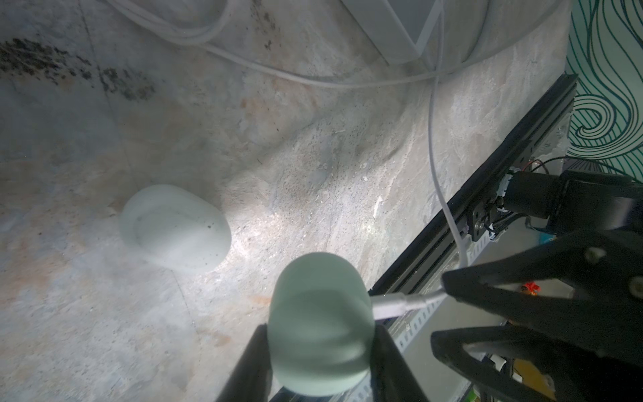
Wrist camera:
### how far away is the surface at (377, 266) from the mint-green earbud case seen at (318, 295)
(A) 15.1 inches (B) 27.6 inches (C) 8.2 inches (D) 50.4 inches
C

### How far is the surface at (279, 187) from where the picture was taken?
(A) 14.8 inches (B) 4.9 inches (C) 10.2 inches (D) 7.0 inches
D

### Quick one: the mint-green earbud case seen at (318, 295) nearer the lens than the surface at (213, 344)?
(A) No (B) Yes
B

### What depth does the camera see the surface at (328, 248) at?
(A) 8.7 inches (B) 4.0 inches (C) 12.9 inches (D) 5.9 inches
A

### Find the real distance, not the image one, between the surface at (58, 178) and the surface at (183, 88).
(A) 3.0 inches (B) 1.8 inches
A

### Estimate the camera's range to the surface at (58, 178).
(A) 2.3 inches (B) 4.5 inches (C) 8.9 inches
B

### In terms of depth, which comes first from the camera: the surface at (183, 88) or the surface at (377, 266)?
(A) the surface at (377, 266) (B) the surface at (183, 88)
B

